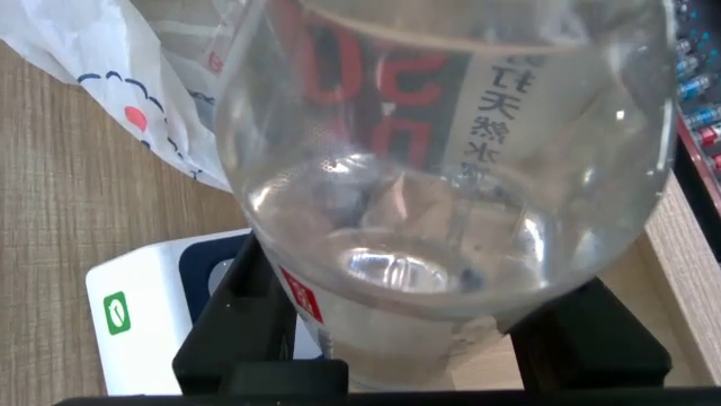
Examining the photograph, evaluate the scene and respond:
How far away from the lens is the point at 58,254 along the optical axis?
179 millimetres

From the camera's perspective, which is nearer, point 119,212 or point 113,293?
point 113,293

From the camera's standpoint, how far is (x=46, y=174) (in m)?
0.187

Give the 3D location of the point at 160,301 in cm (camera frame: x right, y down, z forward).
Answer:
(-8.6, 4.5, 15.9)

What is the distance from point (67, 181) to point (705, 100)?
204.4 centimetres

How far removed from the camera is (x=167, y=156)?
0.672 feet

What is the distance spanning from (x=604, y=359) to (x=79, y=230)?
0.745ft

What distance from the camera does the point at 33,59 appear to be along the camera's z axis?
0.192 meters

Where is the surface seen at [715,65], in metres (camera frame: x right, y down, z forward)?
(1.405, -0.518, 1.439)

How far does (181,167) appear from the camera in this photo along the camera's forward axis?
0.212 m

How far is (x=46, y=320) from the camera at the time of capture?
0.166 meters

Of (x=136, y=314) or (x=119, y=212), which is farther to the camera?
(x=119, y=212)

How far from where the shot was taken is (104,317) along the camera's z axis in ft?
0.560

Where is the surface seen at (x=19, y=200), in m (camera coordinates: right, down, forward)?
(-0.162, 0.001, 0.174)

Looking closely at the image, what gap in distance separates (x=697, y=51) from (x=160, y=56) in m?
1.987

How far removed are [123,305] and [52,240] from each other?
0.053 metres

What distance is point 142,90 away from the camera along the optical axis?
0.189 m

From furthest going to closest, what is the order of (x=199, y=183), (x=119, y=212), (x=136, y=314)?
1. (x=199, y=183)
2. (x=119, y=212)
3. (x=136, y=314)

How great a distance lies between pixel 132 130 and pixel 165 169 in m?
0.046

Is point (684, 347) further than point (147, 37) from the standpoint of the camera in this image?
Yes

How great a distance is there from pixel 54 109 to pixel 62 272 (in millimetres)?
91

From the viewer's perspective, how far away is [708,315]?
22.5cm

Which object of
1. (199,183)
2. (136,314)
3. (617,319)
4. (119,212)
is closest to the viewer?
(617,319)
